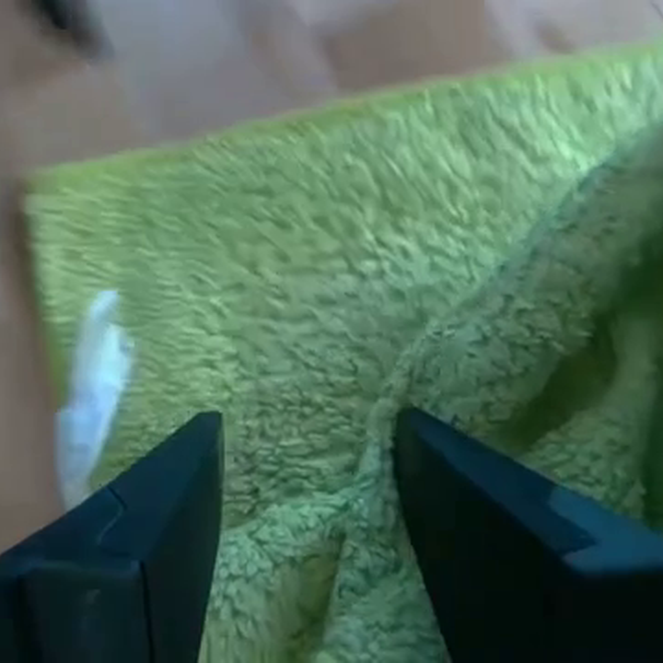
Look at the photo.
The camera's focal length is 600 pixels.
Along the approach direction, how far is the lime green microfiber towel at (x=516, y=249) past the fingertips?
The along-axis distance from the fingertips to the lime green microfiber towel at (x=516, y=249) works out to 1.7 cm.
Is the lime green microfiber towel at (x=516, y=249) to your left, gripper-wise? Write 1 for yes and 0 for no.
0
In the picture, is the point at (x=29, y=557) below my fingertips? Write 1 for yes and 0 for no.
1.
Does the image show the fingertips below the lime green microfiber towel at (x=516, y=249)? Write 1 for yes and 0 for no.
1.
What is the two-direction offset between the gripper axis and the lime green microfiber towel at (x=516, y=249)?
The alignment correction needed for the lime green microfiber towel at (x=516, y=249) in the end effector's frame is 4.0 cm to the right and 3.1 cm up.
